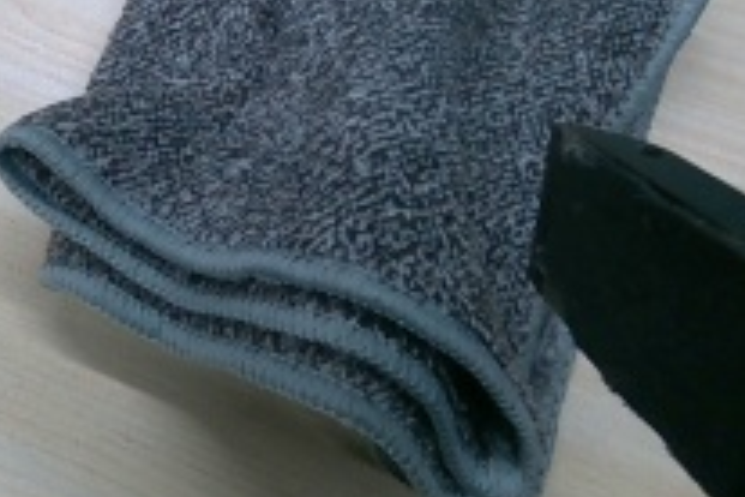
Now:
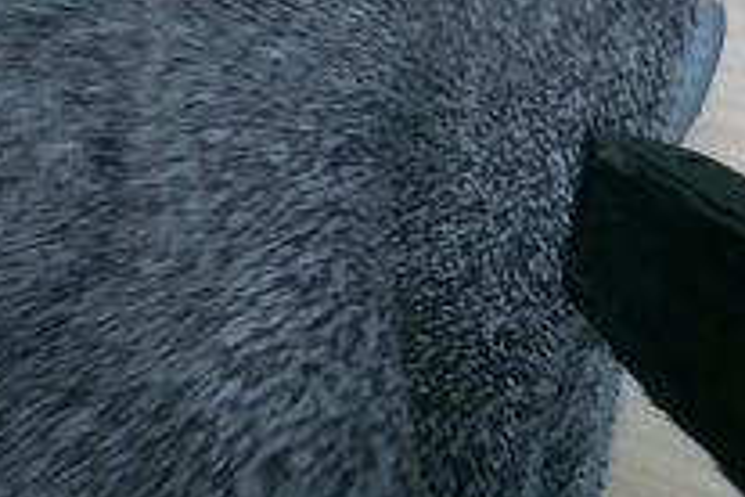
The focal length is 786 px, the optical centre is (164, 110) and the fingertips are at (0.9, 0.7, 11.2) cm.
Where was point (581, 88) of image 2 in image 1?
[603, 10]
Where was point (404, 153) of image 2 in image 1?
[473, 42]
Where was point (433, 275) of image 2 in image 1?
[485, 124]
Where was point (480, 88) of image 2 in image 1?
[531, 10]
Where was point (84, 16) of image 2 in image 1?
out of view
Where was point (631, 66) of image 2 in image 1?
out of view
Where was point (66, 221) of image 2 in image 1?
[238, 55]
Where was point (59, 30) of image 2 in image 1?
out of view
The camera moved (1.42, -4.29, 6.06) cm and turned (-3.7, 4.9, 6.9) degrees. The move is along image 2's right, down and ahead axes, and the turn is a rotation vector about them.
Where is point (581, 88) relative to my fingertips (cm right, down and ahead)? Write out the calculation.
Match in image 1: (603, 10)
Lens distortion: small
Corrected for the turn = (603, 10) rotated by (3.7, -4.9, -6.9) degrees = (506, -83)
Shift in y = -83 - 88 = -171 px
Pixels from centre = -83 - 110 = -193 px
Depth = (focal length * move down - pixels from centre * move ahead) / shift = (786 * (-4.29) - (-193) * 6.06) / (-171) = (-3371.94 - (-1169.58)) / (-171) = -2202.36 / (-171) = 12.9 cm
Right of the camera = (x - centre x) * depth / focal length = (581 - 164) * 12.9 / 786 = 6.8 cm
Down from the camera = (y - centre y) * depth / focal length = (88 - 110) * 12.9 / 786 = -0.4 cm
From the fingertips = (right, down, depth) - fingertips = (6.8, -0.4, 12.9) - (0.9, 0.7, 11.2) = (5.9, -1.1, 1.7) cm
Between the fingers? no
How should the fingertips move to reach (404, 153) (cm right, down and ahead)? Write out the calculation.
Match in image 1: (473, 42)
Lens distortion: small
Corrected for the turn = (473, 42) rotated by (3.7, -4.9, -6.9) degrees = (387, -39)
Shift in y = -39 - 153 = -192 px
Pixels from centre = -39 - 110 = -149 px
Depth = (focal length * move down - pixels from centre * move ahead) / shift = (786 * (-4.29) - (-149) * 6.06) / (-192) = (-3371.94 - (-902.94)) / (-192) = -2469 / (-192) = 12.9 cm
Right of the camera = (x - centre x) * depth / focal length = (404 - 164) * 12.9 / 786 = 3.9 cm
Down from the camera = (y - centre y) * depth / focal length = (153 - 110) * 12.9 / 786 = 0.7 cm
From the fingertips = (right, down, depth) - fingertips = (3.9, 0.7, 12.9) - (0.9, 0.7, 11.2) = (3.0, 0.0, 1.7) cm
Between the fingers? no
